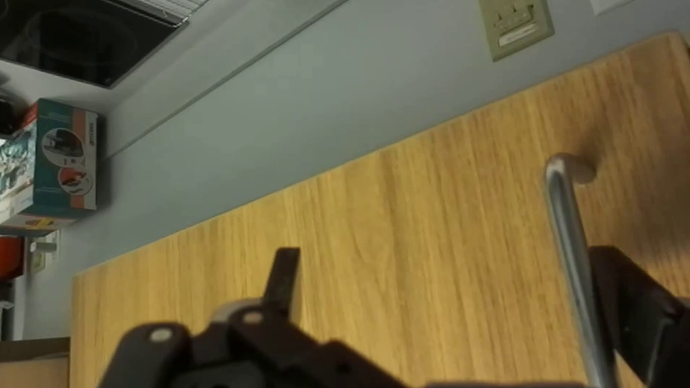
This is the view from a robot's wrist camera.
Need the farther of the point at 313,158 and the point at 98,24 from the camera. The point at 98,24
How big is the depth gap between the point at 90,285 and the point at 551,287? Approximately 22.6 cm
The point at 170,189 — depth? Approximately 102.5 cm
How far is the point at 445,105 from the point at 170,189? Approximately 60.8 cm
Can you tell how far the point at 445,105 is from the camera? Approximately 64.5 cm
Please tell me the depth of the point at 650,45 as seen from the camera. Approximately 17.1 cm
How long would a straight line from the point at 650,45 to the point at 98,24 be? Approximately 95.1 cm
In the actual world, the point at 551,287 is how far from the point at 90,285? Approximately 35.4 cm
